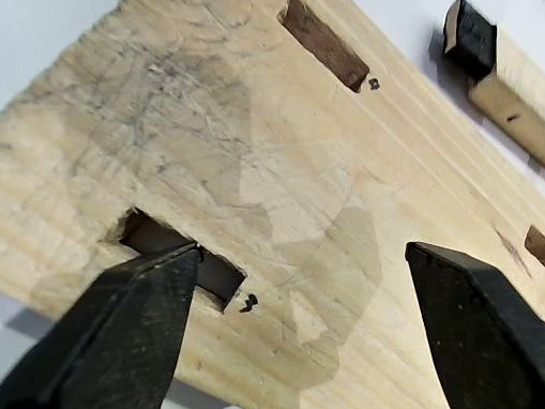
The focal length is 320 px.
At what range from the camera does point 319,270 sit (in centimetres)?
11.1

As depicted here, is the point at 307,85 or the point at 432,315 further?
the point at 307,85

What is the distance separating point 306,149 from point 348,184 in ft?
0.068

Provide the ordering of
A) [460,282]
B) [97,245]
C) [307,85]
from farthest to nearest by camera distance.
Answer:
[307,85], [97,245], [460,282]

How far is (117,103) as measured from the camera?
3.96 inches

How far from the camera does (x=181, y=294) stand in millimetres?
83

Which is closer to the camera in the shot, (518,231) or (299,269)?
(299,269)

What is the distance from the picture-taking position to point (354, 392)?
0.341 ft

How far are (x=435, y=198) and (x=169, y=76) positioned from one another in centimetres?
11.1

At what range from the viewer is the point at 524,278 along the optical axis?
5.48 inches

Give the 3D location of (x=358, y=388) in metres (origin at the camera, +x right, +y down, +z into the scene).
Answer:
(0.029, 0.063, 0.105)

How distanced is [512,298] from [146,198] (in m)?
0.093

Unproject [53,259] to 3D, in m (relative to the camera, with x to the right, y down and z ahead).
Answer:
(-0.056, 0.014, 0.087)

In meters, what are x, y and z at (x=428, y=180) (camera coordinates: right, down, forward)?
(0.067, -0.010, 0.136)

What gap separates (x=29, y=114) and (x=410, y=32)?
0.545 ft

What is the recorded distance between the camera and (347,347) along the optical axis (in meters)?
0.106

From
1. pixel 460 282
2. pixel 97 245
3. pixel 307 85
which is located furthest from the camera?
pixel 307 85

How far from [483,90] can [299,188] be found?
0.124 meters

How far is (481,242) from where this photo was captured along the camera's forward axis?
0.443 feet

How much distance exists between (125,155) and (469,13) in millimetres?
171

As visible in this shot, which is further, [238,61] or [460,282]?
[238,61]

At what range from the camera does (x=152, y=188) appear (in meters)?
0.099

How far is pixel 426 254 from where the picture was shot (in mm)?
85
